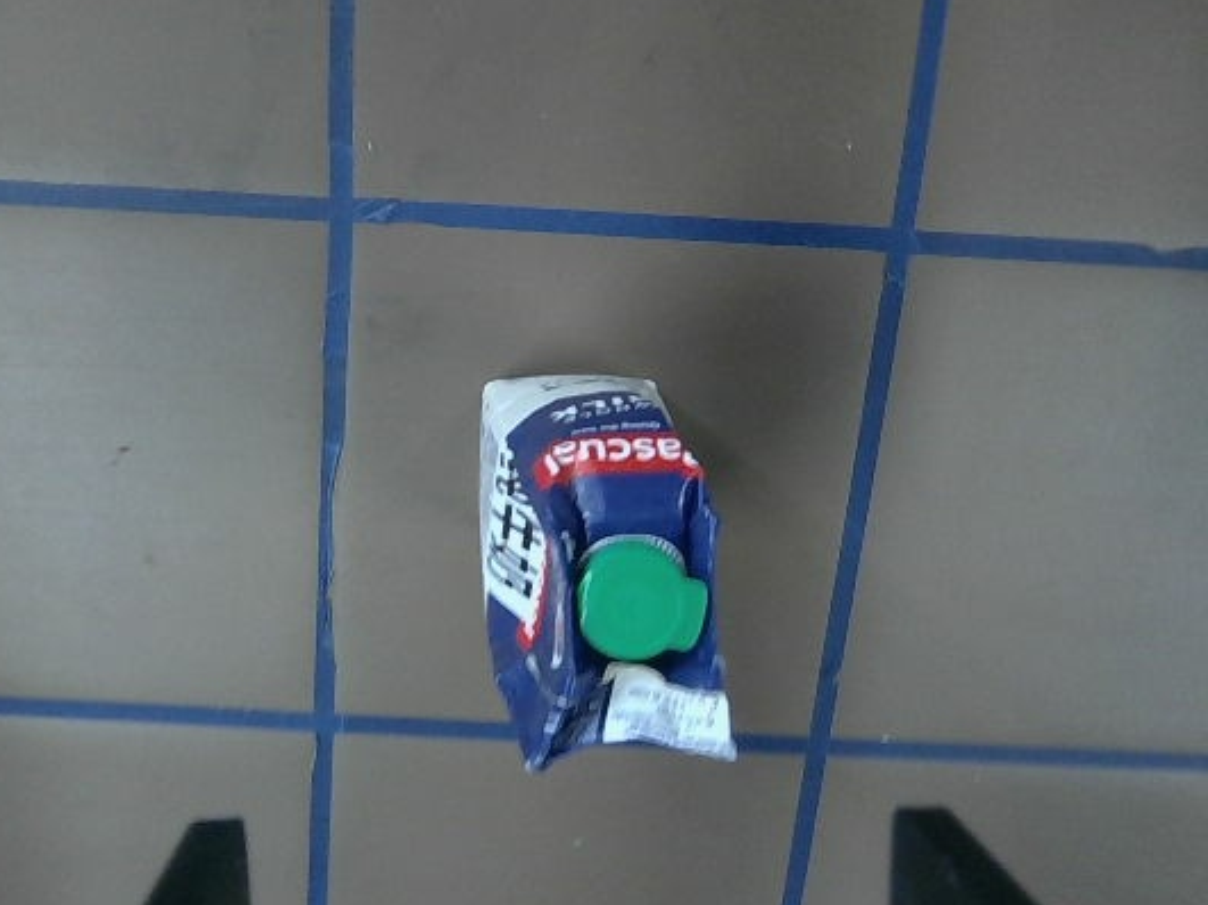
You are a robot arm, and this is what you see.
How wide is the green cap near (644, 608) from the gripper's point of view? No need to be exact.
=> 3 cm.
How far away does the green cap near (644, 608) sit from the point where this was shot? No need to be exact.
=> 29 cm.
